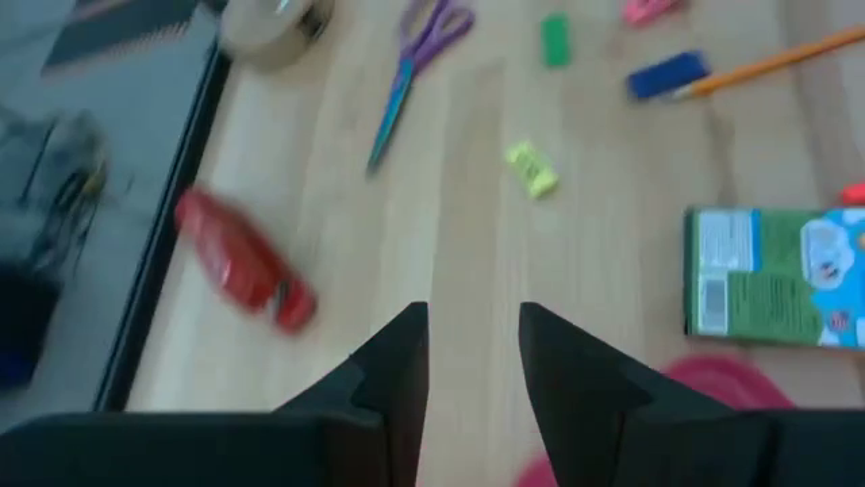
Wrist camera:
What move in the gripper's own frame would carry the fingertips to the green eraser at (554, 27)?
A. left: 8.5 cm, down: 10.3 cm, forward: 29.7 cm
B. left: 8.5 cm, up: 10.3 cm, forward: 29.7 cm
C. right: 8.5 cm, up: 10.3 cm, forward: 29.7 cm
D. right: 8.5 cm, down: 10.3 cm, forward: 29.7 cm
C
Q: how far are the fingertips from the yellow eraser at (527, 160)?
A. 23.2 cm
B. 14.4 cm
A
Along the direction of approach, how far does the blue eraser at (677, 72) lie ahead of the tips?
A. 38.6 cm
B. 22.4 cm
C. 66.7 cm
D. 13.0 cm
B
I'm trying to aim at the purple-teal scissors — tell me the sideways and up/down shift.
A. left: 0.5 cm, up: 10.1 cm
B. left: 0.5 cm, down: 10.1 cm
A
